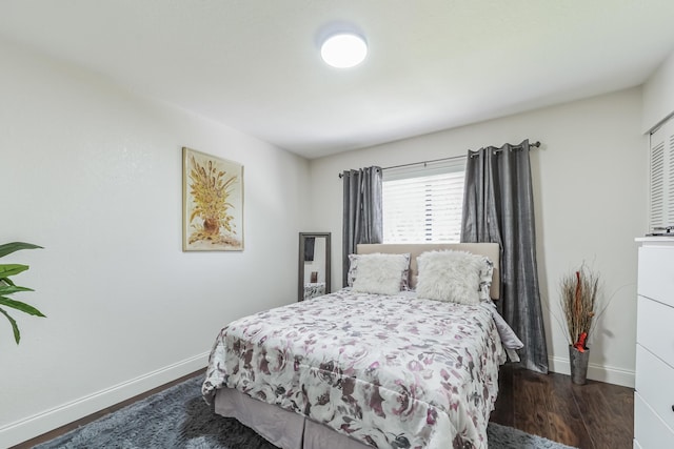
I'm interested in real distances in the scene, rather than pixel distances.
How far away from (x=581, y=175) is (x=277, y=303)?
3.38 meters

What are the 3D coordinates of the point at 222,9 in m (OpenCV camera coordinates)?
(-0.60, -1.13, 1.53)

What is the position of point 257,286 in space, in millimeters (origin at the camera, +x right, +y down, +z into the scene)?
(-920, 719, 3377)

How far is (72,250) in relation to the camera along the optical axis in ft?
6.51

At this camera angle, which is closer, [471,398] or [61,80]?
[471,398]

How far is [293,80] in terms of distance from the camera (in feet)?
7.20

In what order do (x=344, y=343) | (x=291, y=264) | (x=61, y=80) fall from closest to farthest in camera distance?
(x=344, y=343) < (x=61, y=80) < (x=291, y=264)

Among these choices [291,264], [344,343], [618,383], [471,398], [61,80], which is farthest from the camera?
[291,264]

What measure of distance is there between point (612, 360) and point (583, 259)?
0.83m

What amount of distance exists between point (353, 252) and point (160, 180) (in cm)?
220

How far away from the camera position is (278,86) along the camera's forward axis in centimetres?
229

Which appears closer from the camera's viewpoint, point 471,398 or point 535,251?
point 471,398

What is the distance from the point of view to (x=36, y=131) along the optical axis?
186cm

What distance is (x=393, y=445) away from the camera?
119cm

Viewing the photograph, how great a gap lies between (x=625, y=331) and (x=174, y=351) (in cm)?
375

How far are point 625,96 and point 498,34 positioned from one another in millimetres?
1551

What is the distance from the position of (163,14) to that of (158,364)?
252cm

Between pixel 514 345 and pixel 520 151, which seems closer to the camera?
pixel 514 345

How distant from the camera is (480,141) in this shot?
9.80 feet

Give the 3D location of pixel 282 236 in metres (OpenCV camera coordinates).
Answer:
(-0.70, 0.15, 3.77)

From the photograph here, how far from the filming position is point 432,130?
3.22 meters

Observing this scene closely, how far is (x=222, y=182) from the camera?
9.82ft

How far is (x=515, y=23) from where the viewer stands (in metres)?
1.63
